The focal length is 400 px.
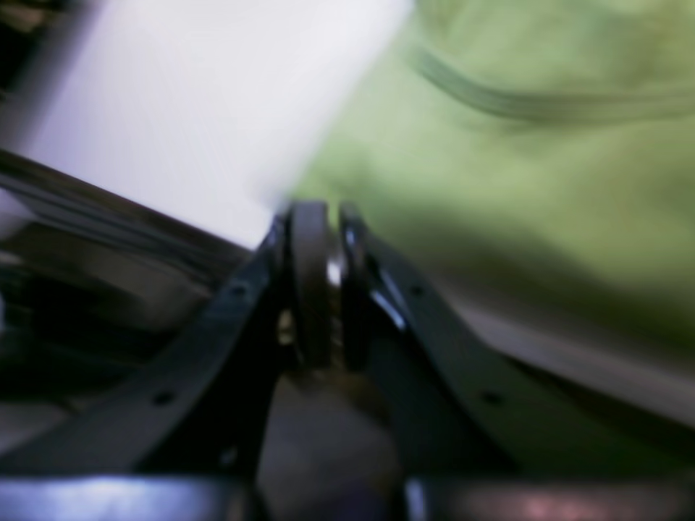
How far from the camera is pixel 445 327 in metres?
0.07

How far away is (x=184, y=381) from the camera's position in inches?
2.37

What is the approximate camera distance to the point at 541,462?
47 millimetres

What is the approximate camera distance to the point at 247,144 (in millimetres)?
244

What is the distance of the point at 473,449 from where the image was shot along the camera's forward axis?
55 millimetres

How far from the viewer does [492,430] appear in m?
0.05

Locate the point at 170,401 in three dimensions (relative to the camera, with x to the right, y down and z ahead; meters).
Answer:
(-0.026, 0.021, 0.057)

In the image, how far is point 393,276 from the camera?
0.09 metres

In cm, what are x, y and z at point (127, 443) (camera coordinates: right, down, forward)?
(-2.7, 2.3, 4.8)

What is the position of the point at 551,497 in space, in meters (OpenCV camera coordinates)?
(0.019, 0.022, 0.037)

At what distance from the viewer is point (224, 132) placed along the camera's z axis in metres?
0.25

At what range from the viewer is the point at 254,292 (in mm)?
83
